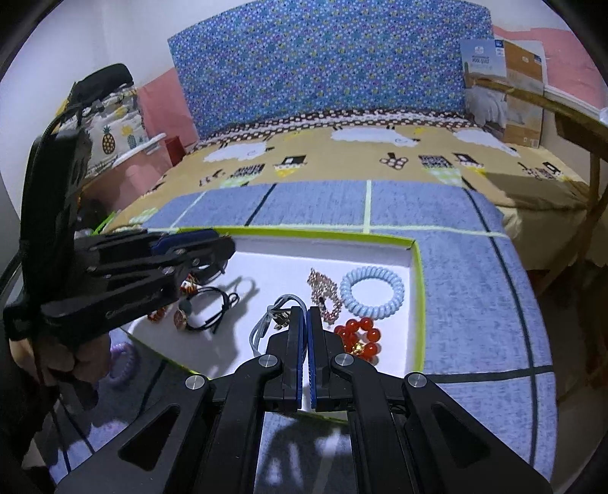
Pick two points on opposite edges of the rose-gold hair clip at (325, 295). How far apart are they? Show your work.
Physical size ≈ 2.4 cm
Edge pixels: (310, 299), (337, 292)
Apparent size = sqrt((337 - 310)^2 + (299 - 292)^2) = 28 px
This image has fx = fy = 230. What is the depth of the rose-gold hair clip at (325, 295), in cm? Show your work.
Distance from the camera = focal length * physical size / apparent size = 230 * 2.4 / 28 = 19.7 cm
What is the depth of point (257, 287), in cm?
22.1
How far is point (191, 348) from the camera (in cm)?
17.9
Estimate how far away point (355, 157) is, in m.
0.625
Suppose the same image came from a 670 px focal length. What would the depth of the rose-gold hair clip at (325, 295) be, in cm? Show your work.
Distance from the camera = focal length * physical size / apparent size = 670 * 2.4 / 28 = 57.4 cm
